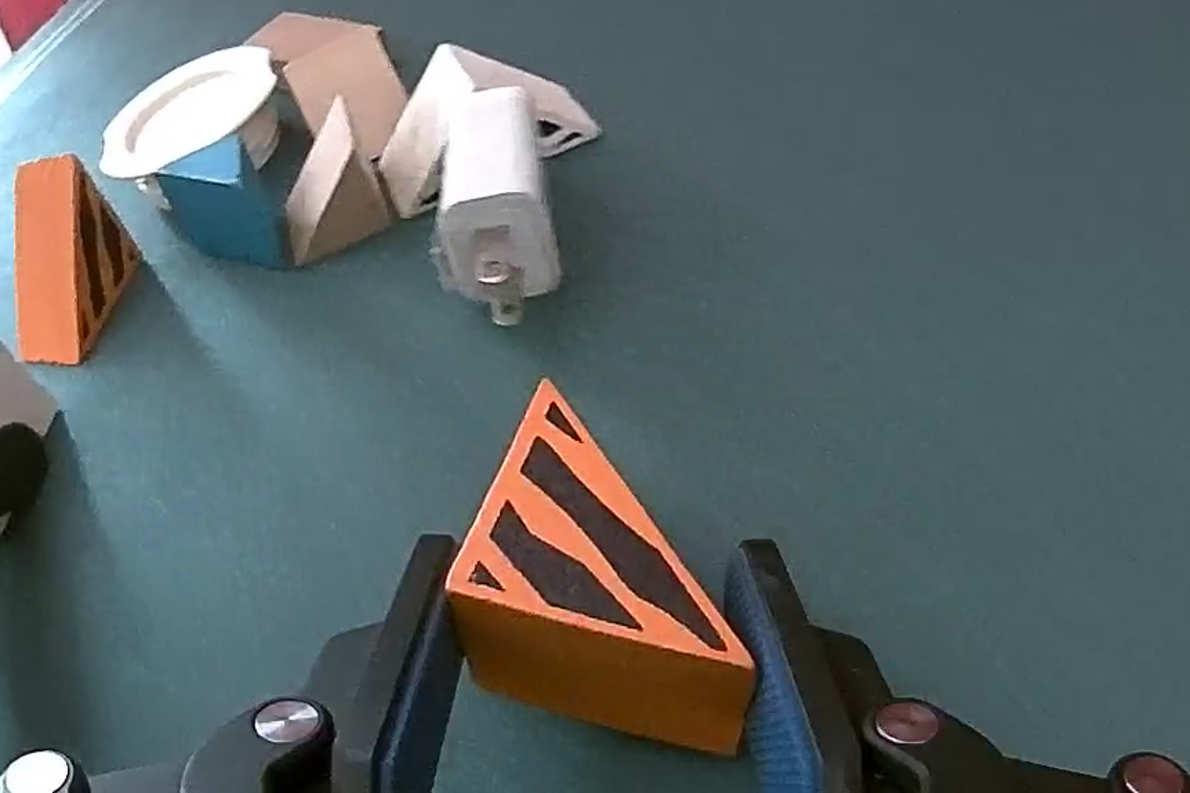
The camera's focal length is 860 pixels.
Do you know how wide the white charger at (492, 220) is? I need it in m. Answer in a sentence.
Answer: The physical width of the white charger at (492, 220) comes out to 0.022 m.
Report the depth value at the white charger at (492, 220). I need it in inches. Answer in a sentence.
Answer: The white charger at (492, 220) is at a depth of 6.8 in.
